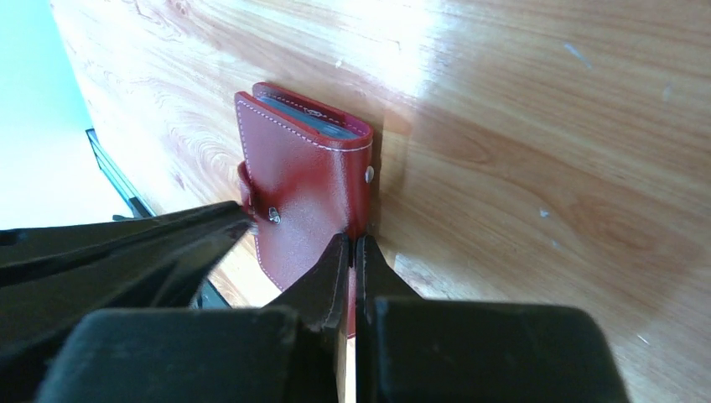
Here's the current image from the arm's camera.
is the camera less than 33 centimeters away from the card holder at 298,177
Yes.
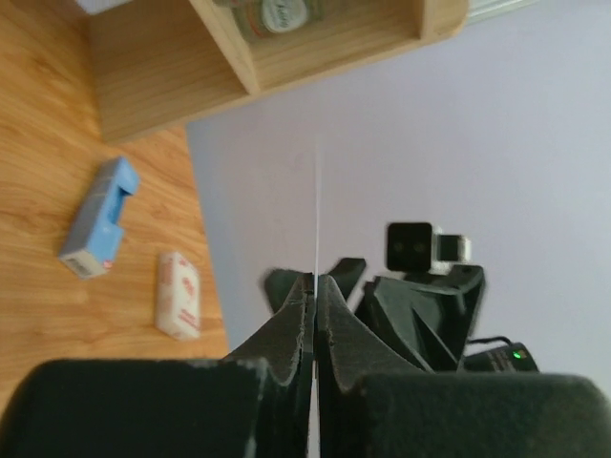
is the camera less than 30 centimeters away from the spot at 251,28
No.
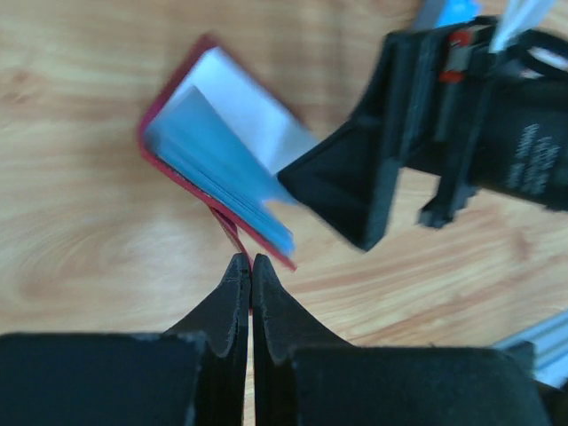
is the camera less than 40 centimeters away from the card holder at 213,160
Yes.
